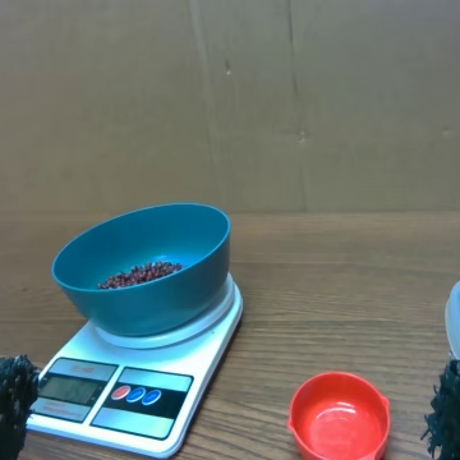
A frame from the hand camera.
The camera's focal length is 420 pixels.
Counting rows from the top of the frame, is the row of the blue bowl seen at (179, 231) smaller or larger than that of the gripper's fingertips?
smaller
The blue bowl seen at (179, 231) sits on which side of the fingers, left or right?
left
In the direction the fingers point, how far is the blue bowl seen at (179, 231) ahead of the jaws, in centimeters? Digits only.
35.0
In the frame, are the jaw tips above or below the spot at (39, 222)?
below
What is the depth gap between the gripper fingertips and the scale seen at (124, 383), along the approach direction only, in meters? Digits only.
0.184
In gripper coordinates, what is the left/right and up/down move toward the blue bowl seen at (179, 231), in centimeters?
6.9 to the left; 12.6 down
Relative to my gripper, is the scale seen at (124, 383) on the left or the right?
left
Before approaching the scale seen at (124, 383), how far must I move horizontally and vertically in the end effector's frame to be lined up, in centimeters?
9.6 to the left; 18.7 down
